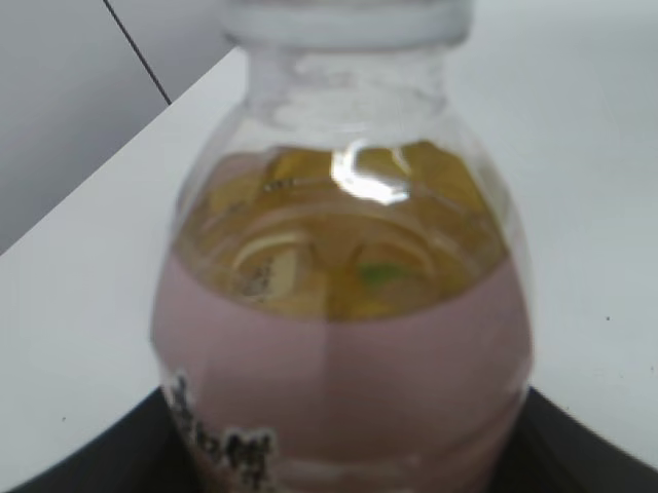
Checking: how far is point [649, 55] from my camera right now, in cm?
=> 35.6cm
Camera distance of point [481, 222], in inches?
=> 11.9in
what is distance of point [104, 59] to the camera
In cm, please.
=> 52.1cm
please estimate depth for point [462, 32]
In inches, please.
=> 17.5in
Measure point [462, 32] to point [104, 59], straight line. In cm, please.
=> 35.4cm
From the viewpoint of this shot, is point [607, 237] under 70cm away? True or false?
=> true
